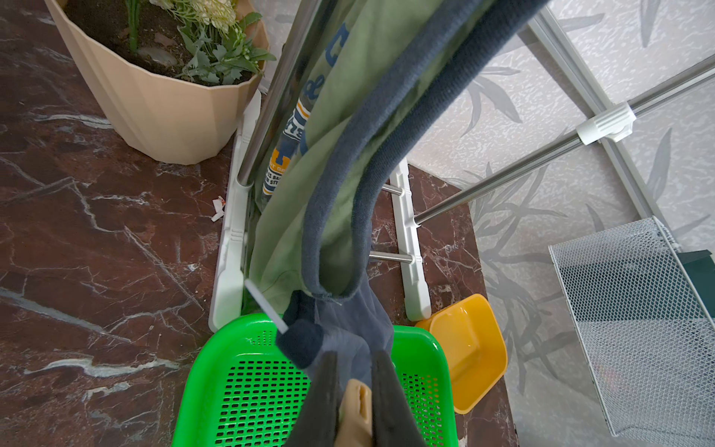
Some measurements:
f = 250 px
<question>Distance of the tan clothespin at (356, 406) from the lens? (Unit: cm) A rough figure will do.</question>
<answer>Measured from the camera, the tan clothespin at (356, 406) is 7 centimetres away.</answer>
<question>Distance of the surface at (152, 130) from the lens? (Unit: cm) A rough figure will do.</question>
<answer>Measured from the camera, the surface at (152, 130) is 29 centimetres away.</answer>
<question>Distance of the surface at (186, 173) from the lens? (Unit: cm) A rough figure will do.</question>
<answer>Measured from the camera, the surface at (186, 173) is 39 centimetres away.</answer>
<question>Distance of the surface at (204, 159) from the lens? (Unit: cm) A rough figure will do.</question>
<answer>Measured from the camera, the surface at (204, 159) is 40 centimetres away.</answer>
